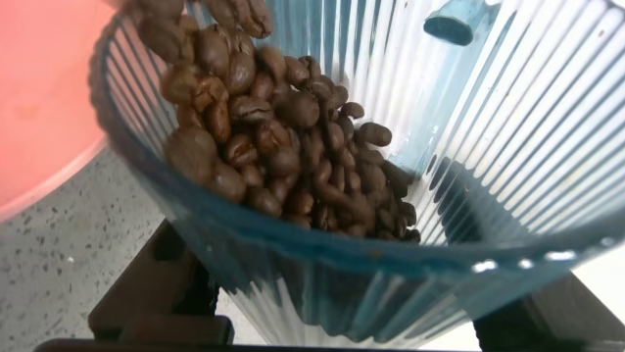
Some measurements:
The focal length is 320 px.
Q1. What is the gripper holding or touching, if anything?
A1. It appears to be holding a clear, bluish ribbed container with coffee beans in it.

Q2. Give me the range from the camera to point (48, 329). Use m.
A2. The depth is 0.147 m.

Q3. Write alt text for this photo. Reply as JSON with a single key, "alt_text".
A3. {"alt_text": "Close-up of a tilted, ribbed, clear bluish container with brown coffee beans inside, above a speckled grey surface with a pink object at the left."}

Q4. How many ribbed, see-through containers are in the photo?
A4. There is one ribbed, see-through container.

